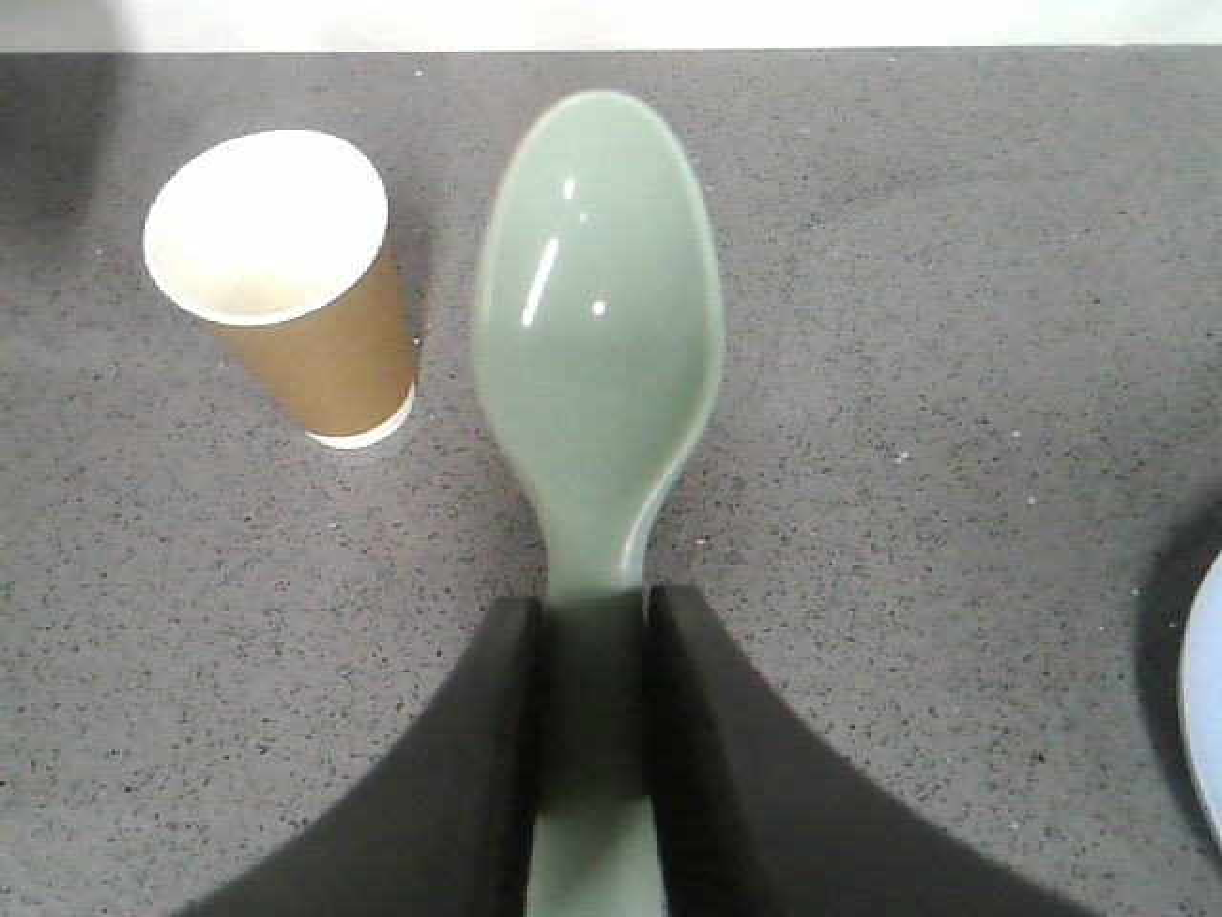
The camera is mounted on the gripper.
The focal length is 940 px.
For my depth test, please say which of the cup and the pale mint-green spoon is the farther object.
The cup

how wide the cup is?
8.2cm

Work out how long the cup is.
13.0cm

